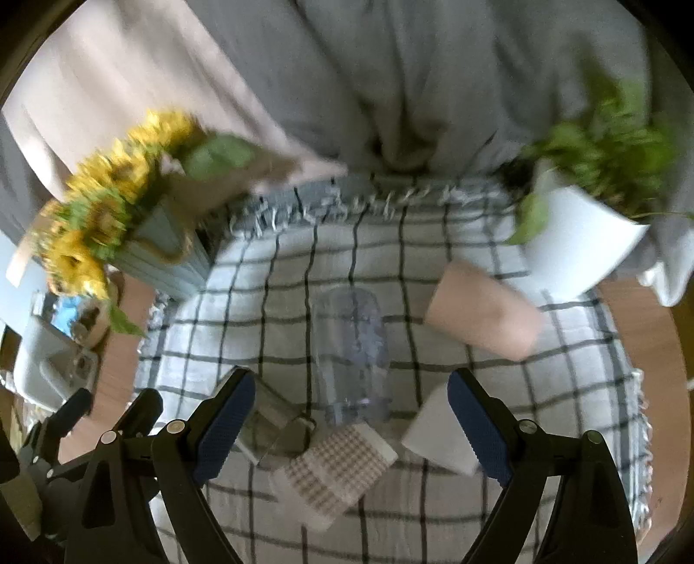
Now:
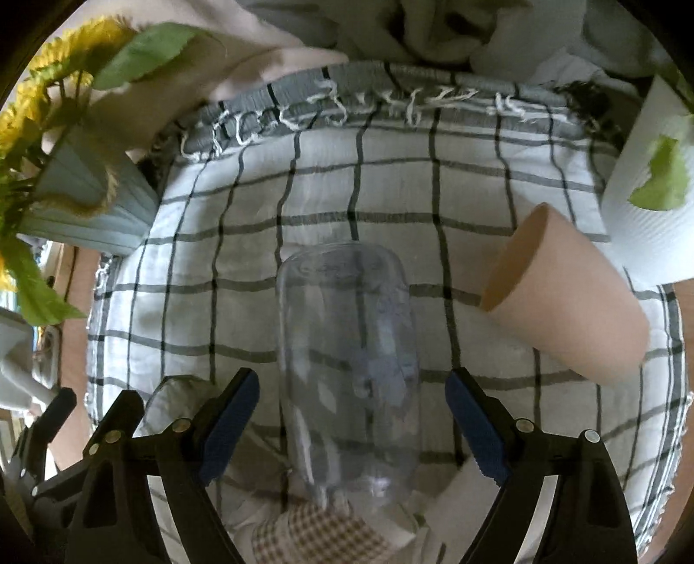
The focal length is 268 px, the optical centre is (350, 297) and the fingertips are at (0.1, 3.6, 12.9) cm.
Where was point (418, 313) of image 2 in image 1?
[390, 331]
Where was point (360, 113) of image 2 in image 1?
[355, 213]
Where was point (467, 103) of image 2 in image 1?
[424, 199]
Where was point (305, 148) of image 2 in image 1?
[320, 236]
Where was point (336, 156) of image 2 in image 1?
[341, 242]
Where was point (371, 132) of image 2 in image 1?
[362, 226]
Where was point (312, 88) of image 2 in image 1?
[324, 194]
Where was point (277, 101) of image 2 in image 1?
[301, 201]
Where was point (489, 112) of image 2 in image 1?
[439, 203]
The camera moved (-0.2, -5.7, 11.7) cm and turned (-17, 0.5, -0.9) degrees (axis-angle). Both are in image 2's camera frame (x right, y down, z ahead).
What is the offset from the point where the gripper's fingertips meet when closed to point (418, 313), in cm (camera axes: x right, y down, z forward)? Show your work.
Match in image 1: (390, 331)
Lens distortion: small
Without the rotation = (390, 331) rotated by (17, -0.5, 0.9) degrees = (388, 251)
Disparity in y = 251 - 313 = -62 px
Pixels from centre = 251 - 297 = -46 px
Depth = (focal length * move down - pixels from centre * move ahead) / disparity = (268 * (-5.7) - (-46) * 11.7) / (-62) = (-1527.6 - (-538.2)) / (-62) = -989.4 / (-62) = 16.0 cm
Right of the camera = (x - centre x) * depth / focal length = (418 - 350) * 16.0 / 268 = 4.1 cm
Down from the camera = (y - centre y) * depth / focal length = (313 - 297) * 16.0 / 268 = 1.0 cm
Offset = (right, down, depth) - fingertips = (4.1, 1.0, 16.0) - (0.1, 3.6, 12.9) = (4.0, -2.6, 3.1) cm
Would the fingertips close on that exact spot? no
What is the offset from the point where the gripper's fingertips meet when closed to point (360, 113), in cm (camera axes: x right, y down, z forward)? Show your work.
Match in image 1: (355, 213)
Lens distortion: too large to triangulate
Depth by eye ≈ 20.3 cm
Right of the camera ≈ 1.0 cm
Down from the camera ≈ -16.9 cm
Offset = (right, down, depth) - fingertips = (1.0, -16.9, 20.3) - (0.1, 3.6, 12.9) = (0.9, -20.5, 7.4) cm
Would the fingertips close on that exact spot? no
